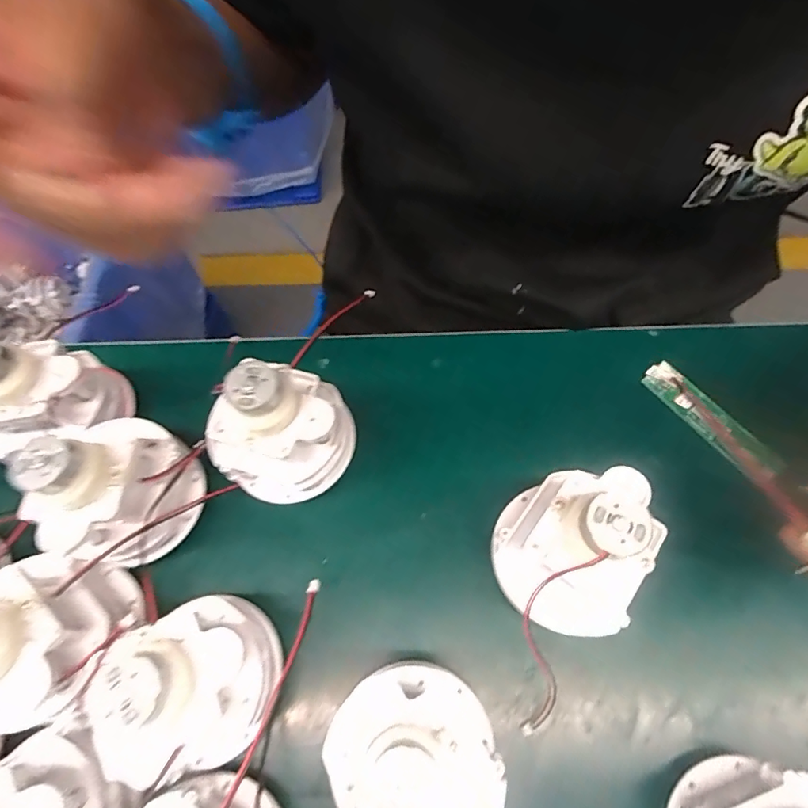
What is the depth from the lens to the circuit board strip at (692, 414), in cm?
28.0
